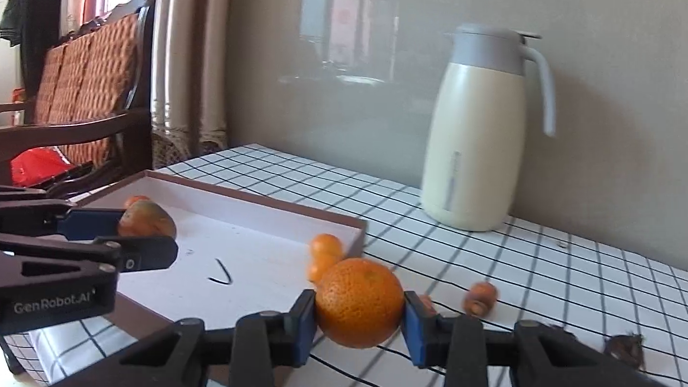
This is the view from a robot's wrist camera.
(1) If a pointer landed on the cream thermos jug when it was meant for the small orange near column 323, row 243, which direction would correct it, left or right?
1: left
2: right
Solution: 1
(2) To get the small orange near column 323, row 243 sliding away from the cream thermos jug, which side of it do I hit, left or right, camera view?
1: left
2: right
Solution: 2
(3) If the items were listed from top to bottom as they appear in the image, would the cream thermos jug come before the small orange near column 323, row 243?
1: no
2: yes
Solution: 2
